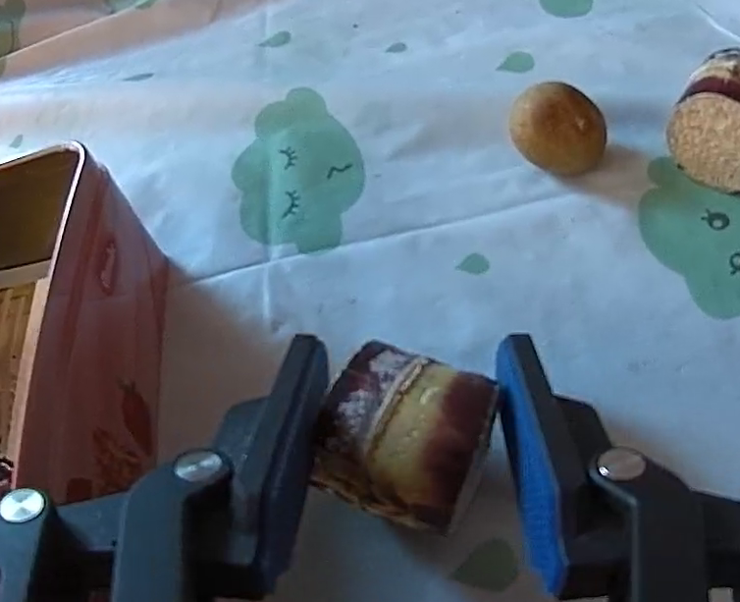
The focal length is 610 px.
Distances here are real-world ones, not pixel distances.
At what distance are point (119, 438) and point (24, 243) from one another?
0.299 feet

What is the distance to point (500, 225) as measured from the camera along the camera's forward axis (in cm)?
16.3

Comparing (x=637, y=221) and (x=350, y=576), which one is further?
(x=637, y=221)

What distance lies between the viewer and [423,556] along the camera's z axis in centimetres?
11.9

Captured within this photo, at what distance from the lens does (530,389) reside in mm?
99

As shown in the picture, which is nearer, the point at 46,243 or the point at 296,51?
the point at 46,243

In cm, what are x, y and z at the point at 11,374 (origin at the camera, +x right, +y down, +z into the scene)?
(-11.2, 2.7, 16.5)

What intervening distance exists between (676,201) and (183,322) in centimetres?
14.5

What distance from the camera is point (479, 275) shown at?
15.5 cm

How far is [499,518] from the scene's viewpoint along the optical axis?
0.120 m

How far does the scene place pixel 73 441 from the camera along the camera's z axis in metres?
0.111

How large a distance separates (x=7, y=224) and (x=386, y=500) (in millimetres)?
150

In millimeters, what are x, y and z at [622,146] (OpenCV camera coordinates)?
(78, -46, 170)

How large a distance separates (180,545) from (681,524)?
2.49 inches

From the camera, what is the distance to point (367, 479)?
4.02 inches

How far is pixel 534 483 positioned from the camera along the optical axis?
8.5 centimetres

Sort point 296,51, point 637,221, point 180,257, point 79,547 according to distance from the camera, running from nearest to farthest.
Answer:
point 79,547 → point 637,221 → point 180,257 → point 296,51

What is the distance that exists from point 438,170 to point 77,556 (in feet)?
0.475

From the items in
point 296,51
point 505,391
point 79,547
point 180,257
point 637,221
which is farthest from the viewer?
point 296,51

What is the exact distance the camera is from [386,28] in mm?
231

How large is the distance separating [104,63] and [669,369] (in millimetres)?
269

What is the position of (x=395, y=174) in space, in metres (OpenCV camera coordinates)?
(0.008, -0.039, 0.181)

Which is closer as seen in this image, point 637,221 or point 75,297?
point 75,297
